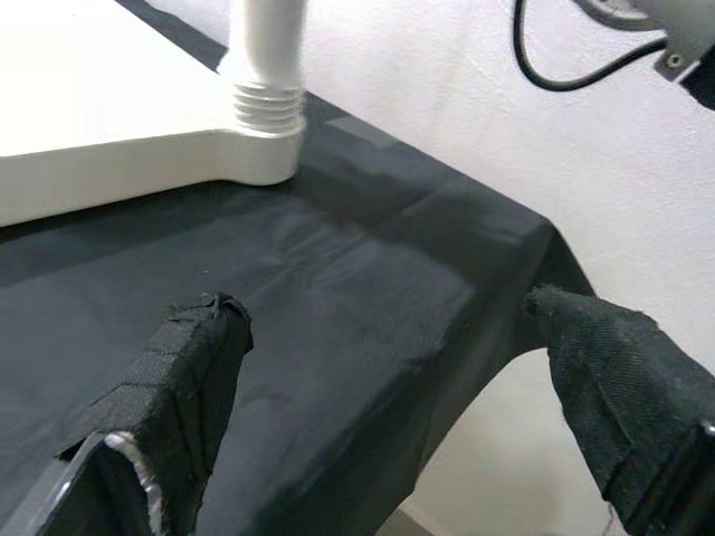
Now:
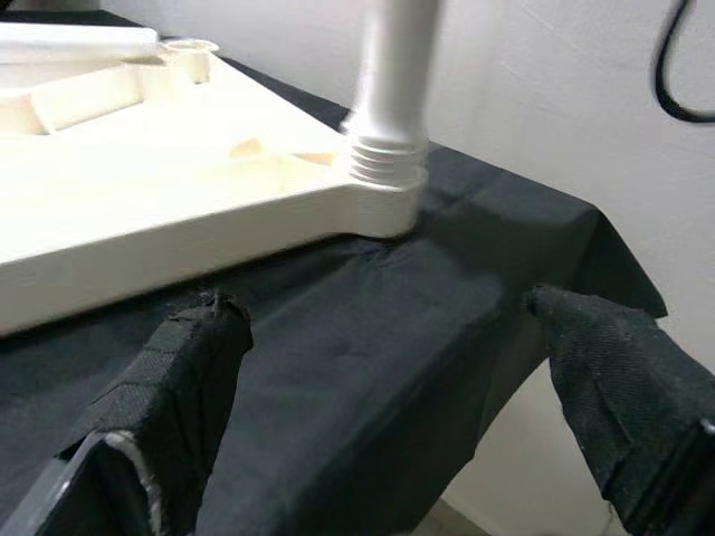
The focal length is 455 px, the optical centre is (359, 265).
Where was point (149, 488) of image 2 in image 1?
on the gripper
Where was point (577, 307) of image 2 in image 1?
on the gripper
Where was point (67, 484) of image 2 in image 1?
on the gripper
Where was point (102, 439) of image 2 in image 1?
on the gripper
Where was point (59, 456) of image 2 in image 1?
on the gripper
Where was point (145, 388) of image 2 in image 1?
on the gripper
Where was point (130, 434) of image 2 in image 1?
on the gripper
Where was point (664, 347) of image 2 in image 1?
on the gripper
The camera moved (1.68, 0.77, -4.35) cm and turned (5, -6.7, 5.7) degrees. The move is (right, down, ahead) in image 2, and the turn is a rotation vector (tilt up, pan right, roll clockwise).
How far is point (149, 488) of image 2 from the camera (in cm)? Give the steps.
In image 1: it moves with the camera, so can't triangulate
Depth ≈ 6.3 cm
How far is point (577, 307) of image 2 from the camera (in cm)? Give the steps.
In image 1: it moves with the camera, so can't triangulate
Depth ≈ 8.9 cm
